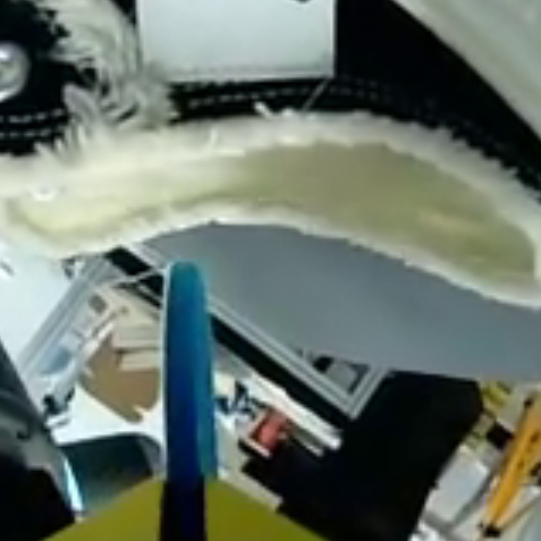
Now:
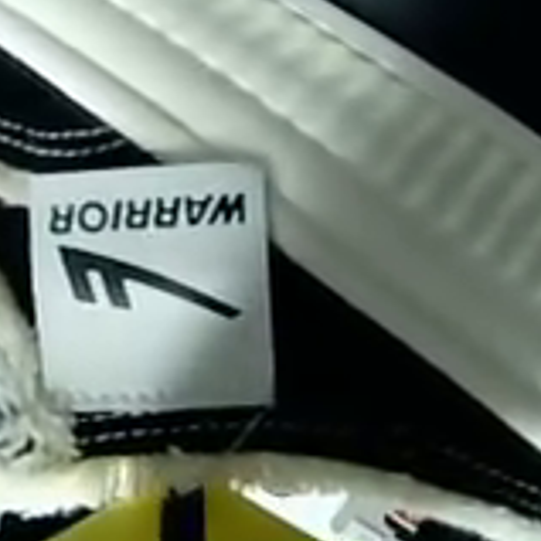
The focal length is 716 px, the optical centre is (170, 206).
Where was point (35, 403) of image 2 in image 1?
[138, 73]
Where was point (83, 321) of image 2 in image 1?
[178, 4]
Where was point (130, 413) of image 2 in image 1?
[216, 82]
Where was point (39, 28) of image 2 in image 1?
out of view
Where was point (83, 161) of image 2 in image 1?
out of view
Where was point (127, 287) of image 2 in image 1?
out of view
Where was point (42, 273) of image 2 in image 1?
out of view
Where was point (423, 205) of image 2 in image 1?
out of view
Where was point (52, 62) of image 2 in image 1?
out of view
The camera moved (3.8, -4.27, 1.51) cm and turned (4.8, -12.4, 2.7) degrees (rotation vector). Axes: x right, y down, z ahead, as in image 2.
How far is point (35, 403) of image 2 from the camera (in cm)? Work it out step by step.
In image 1: (138, 73)
Lens distortion: too large to triangulate
Depth ≈ 10.3 cm
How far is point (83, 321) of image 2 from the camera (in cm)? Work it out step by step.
In image 1: (178, 4)
Lens distortion: too large to triangulate
Depth ≈ 10.4 cm
